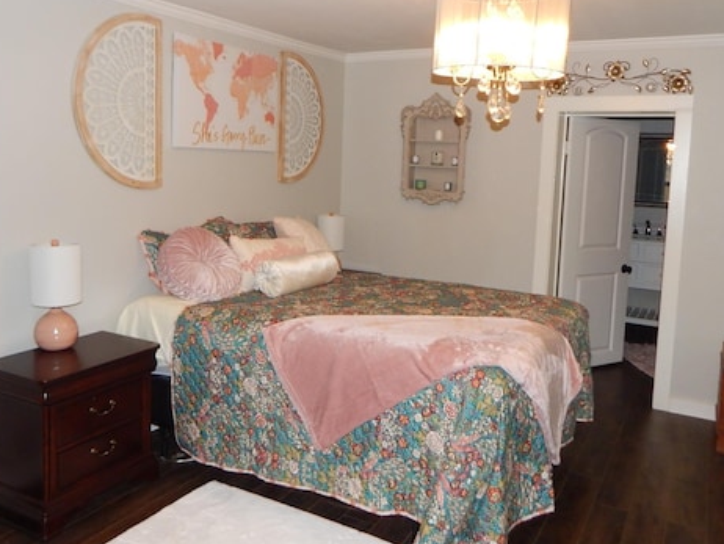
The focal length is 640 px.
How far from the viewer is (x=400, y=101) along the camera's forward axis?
5.00 meters

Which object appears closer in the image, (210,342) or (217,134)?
(210,342)

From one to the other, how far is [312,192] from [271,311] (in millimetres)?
1995

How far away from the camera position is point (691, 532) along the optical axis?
2924 millimetres

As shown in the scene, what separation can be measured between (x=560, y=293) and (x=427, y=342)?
2.39 m

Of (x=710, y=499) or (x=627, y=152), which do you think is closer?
(x=710, y=499)

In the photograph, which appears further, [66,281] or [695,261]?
[695,261]

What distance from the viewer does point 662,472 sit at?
3507mm

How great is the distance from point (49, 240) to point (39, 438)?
0.95 metres

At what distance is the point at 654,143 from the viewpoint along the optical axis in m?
6.99

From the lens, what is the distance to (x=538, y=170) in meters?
4.61

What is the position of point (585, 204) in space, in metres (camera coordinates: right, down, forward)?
(1.69, -0.51, 4.87)

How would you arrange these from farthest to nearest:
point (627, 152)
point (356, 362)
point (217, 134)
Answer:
point (627, 152), point (217, 134), point (356, 362)

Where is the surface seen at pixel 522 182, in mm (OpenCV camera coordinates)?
(1171, -655, 4673)

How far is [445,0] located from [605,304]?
3504mm

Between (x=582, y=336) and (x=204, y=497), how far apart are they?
6.75 feet

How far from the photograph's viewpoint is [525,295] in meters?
3.76

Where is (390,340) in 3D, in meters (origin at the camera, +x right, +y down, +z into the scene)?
(0.12, 0.29, 2.77)

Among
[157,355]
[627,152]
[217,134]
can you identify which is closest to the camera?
[157,355]

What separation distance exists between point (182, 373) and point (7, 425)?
0.80 meters

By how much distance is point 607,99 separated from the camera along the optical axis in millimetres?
4333

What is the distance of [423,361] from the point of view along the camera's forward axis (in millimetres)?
2644

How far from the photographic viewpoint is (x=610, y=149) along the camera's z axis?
16.3 feet
